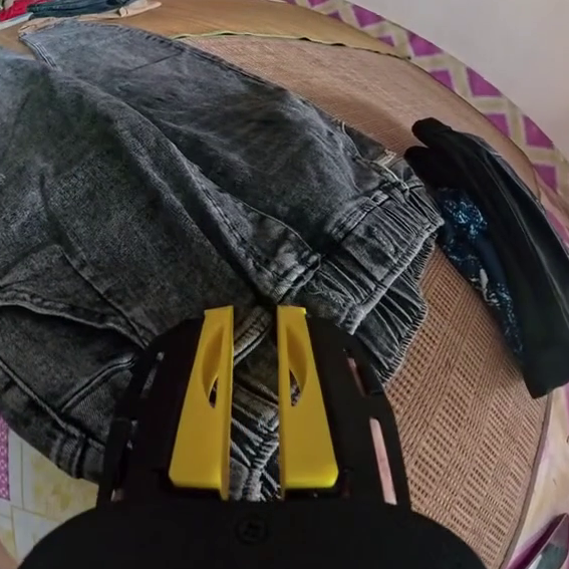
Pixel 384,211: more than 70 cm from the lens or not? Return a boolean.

False

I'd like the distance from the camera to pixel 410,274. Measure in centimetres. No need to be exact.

32 cm.

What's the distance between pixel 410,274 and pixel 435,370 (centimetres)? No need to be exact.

11 cm.

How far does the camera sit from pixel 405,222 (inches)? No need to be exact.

13 in.

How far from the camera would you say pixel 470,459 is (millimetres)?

248 mm.

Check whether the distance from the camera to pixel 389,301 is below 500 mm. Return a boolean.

True

